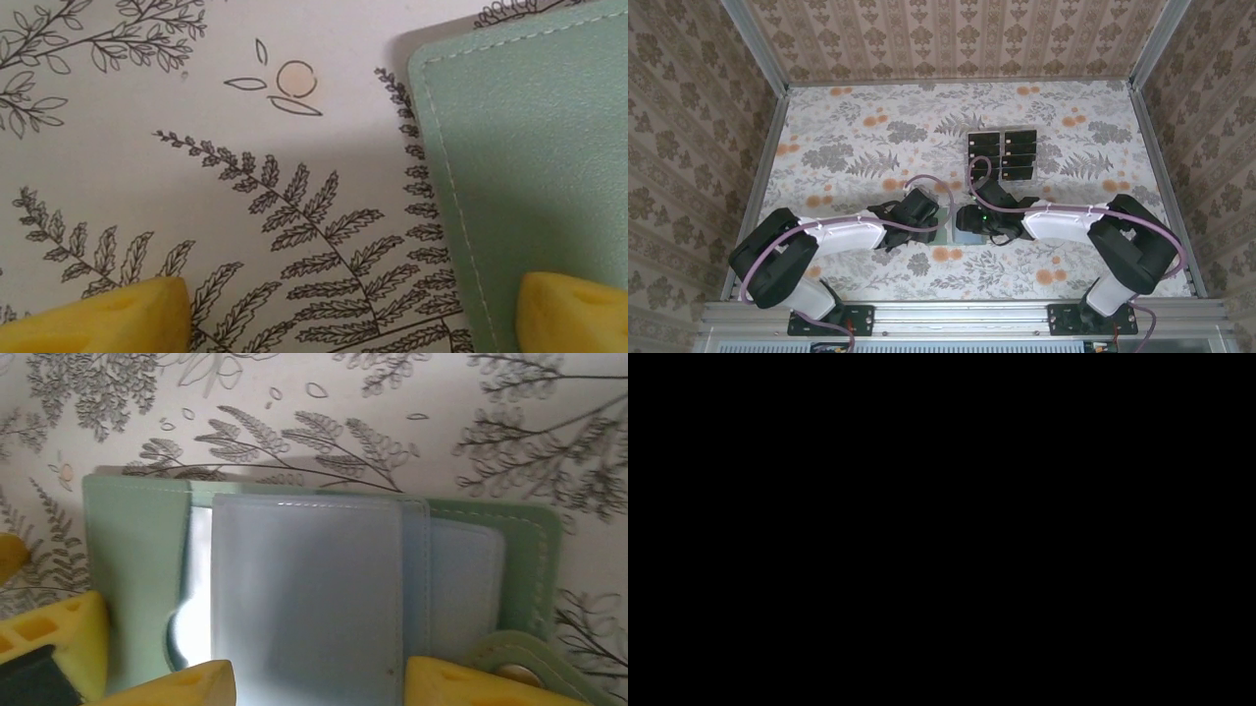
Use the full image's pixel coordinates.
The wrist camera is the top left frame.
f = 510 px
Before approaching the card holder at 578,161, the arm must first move 4.0cm right and 2.3cm up.
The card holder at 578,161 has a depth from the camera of 9.2cm.
